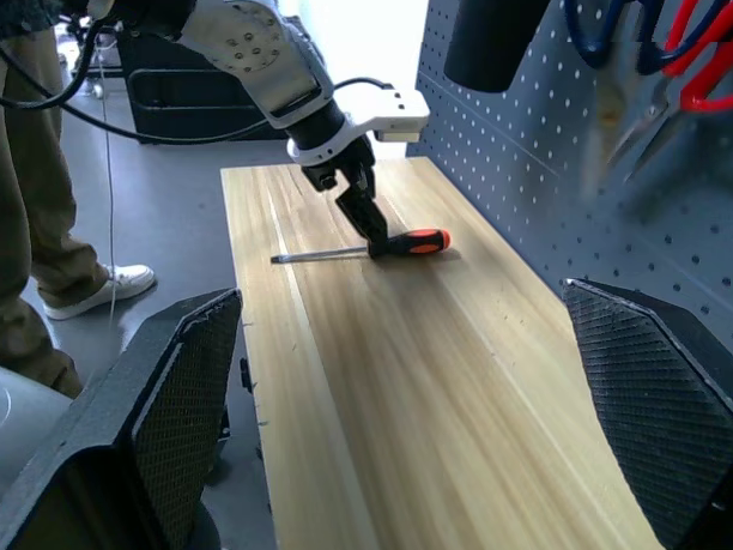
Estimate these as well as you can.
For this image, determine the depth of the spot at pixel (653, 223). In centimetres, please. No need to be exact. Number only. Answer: 35
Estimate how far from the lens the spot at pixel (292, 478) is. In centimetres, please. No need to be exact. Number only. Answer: 29
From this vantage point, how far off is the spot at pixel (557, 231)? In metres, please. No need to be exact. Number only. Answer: 0.45
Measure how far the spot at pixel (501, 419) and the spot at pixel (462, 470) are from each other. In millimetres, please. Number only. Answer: 54
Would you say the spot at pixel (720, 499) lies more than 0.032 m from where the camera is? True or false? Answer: true
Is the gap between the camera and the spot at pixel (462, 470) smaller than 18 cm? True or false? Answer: false
